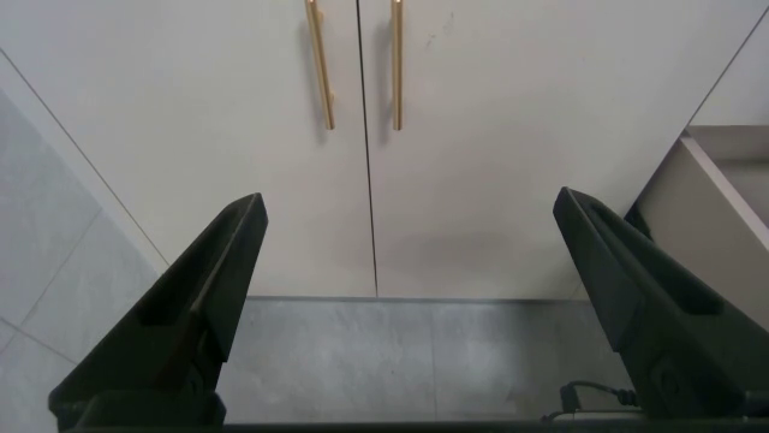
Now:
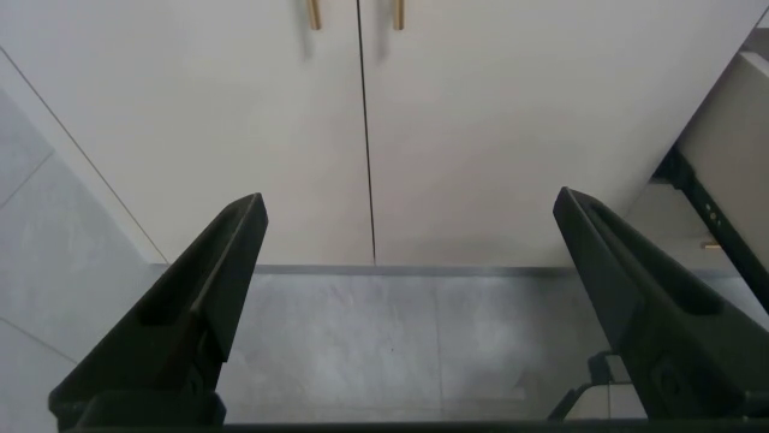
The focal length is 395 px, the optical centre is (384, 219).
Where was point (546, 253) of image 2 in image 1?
[533, 284]
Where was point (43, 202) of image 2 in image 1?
[92, 254]
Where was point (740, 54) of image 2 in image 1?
[681, 140]
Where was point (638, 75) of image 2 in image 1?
[599, 157]
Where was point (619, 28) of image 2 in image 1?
[580, 125]
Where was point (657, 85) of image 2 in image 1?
[616, 165]
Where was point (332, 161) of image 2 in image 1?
[340, 219]
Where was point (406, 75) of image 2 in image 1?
[404, 157]
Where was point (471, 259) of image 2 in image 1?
[463, 292]
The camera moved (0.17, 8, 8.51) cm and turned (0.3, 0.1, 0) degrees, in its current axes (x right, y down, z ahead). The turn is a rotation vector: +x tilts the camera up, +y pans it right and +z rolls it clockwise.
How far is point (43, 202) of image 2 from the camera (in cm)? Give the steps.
In image 1: (92, 254)
Lens distortion: small
Without the rotation = (92, 254) rotated by (-0.3, -0.1, 0) degrees = (91, 256)
Parallax in y = 256 - 202 = 54 px
Pixels from centre = 256 - 219 = 37 px
Depth = (focal length * move down - pixels from centre * move ahead) / parallax = (395 * 8 - 37 * 8.51) / 54 = (3160 - 314.87) / 54 = 2845.13 / 54 = 52.7 cm
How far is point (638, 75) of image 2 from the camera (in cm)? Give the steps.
In image 1: (599, 157)
Lens distortion: small
Without the rotation = (599, 157) rotated by (-0.3, -0.1, 0) degrees = (598, 159)
Parallax in y = 159 - 75 = 84 px
Pixels from centre = 159 - 219 = -60 px
Depth = (focal length * move down - pixels from centre * move ahead) / parallax = (395 * 8 - (-60) * 8.51) / 84 = (3160 - (-510.6)) / 84 = 3670.6 / 84 = 43.7 cm
